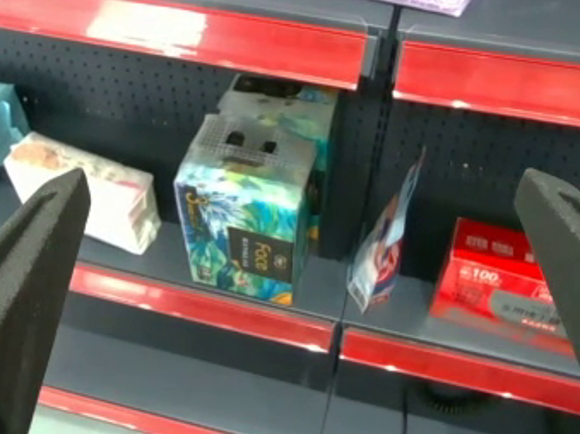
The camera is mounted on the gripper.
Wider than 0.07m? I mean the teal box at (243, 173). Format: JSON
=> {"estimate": true}
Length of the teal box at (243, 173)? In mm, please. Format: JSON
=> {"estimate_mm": 207}
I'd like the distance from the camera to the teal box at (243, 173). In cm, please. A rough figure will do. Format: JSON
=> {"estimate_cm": 57}
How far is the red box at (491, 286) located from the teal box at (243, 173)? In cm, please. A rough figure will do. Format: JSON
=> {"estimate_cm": 30}
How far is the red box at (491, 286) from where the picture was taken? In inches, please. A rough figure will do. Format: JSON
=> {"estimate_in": 24}
